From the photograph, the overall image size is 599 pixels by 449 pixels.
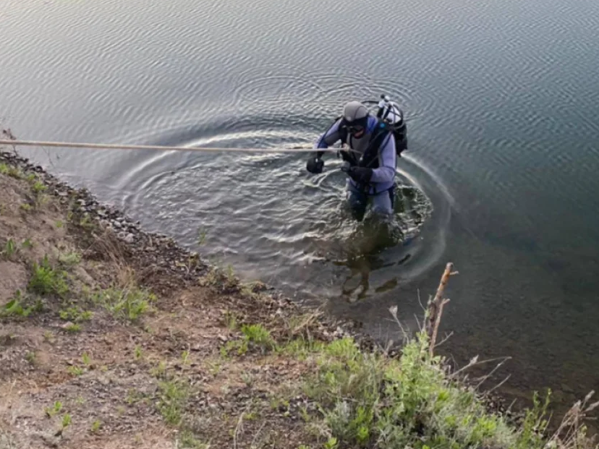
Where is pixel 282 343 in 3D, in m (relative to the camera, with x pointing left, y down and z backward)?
(0.20, 1.42, -8.13)

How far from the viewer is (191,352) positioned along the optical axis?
728 centimetres

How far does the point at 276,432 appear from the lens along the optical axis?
541 centimetres

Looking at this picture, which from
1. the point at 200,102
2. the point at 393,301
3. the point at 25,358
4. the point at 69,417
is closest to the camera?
the point at 69,417

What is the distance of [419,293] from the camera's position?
9851 mm

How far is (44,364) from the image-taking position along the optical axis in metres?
6.48

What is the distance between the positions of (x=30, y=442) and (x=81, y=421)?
1.81 feet

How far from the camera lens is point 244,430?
5437mm

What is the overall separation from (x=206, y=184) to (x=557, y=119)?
7.58m

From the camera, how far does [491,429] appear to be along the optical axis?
5.39 m

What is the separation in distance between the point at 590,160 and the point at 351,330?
680cm

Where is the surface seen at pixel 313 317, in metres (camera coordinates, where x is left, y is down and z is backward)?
(-0.19, 1.23, -8.95)

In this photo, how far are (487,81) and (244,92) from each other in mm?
5586

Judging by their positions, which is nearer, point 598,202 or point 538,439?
point 538,439

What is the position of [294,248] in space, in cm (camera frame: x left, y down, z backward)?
(7, 37, -1060)

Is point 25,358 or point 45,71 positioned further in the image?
point 45,71

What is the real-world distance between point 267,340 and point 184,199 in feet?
14.1

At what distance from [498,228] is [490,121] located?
3663 millimetres

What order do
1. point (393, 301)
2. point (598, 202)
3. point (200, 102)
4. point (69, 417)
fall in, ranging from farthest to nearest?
point (200, 102)
point (598, 202)
point (393, 301)
point (69, 417)

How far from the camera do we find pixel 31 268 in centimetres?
779

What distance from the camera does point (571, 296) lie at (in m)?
9.95

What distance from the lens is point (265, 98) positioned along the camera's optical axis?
1441cm
